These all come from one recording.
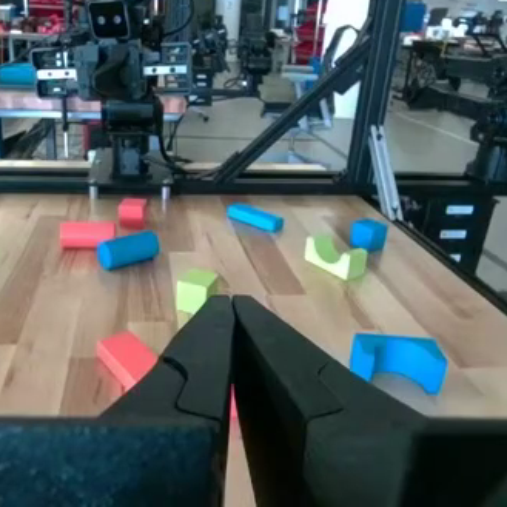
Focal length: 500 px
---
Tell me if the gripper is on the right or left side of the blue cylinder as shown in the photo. right
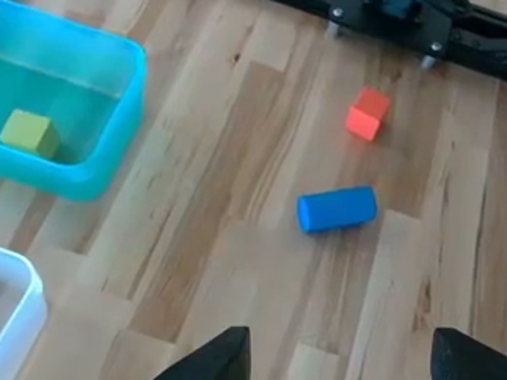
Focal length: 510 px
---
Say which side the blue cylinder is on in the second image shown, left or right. right
